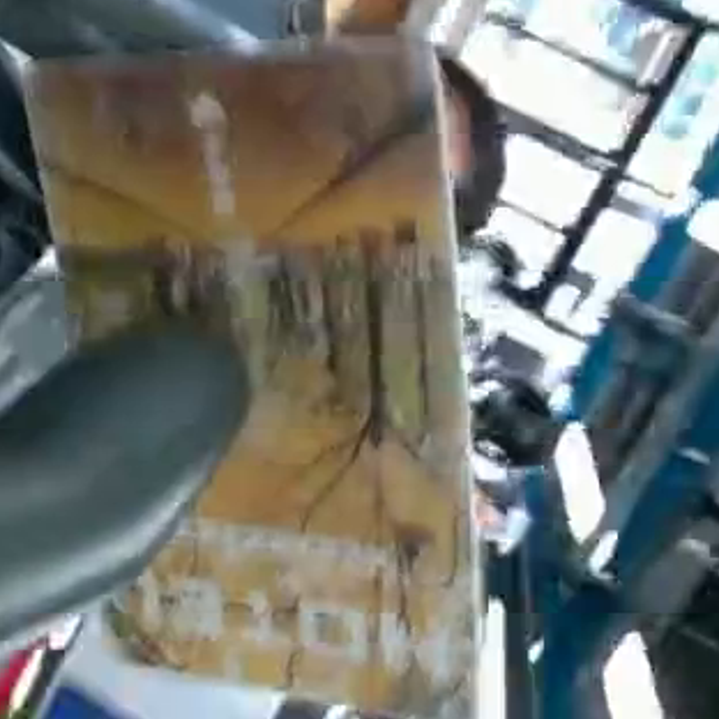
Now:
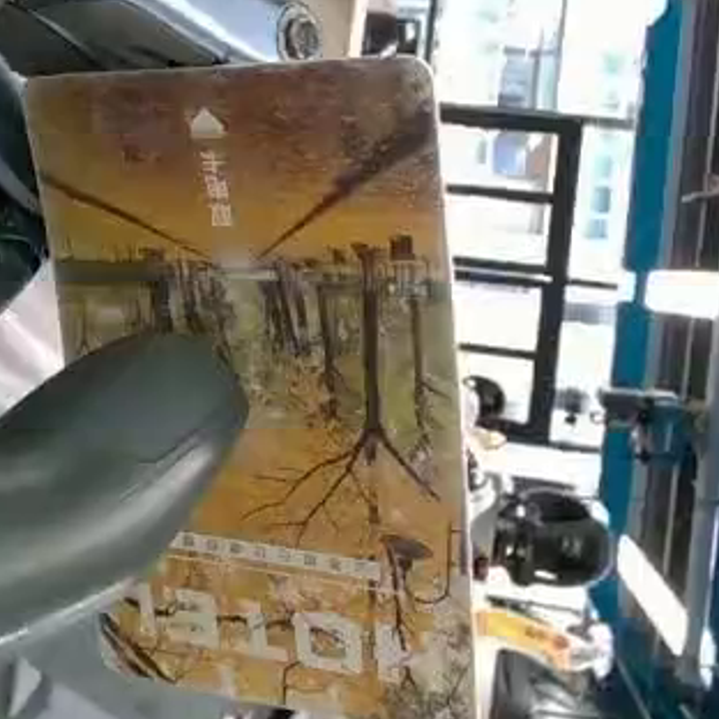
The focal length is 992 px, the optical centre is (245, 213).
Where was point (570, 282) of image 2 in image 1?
[628, 177]
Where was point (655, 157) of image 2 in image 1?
out of view
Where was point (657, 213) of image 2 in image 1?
out of view
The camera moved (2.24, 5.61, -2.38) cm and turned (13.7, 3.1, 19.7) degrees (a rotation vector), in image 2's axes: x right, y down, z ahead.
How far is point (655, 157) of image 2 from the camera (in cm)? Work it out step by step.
In image 1: out of view, so can't triangulate
Depth: about 440.1 cm
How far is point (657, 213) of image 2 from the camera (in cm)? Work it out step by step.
In image 1: out of view, so can't triangulate
Depth: about 442.5 cm
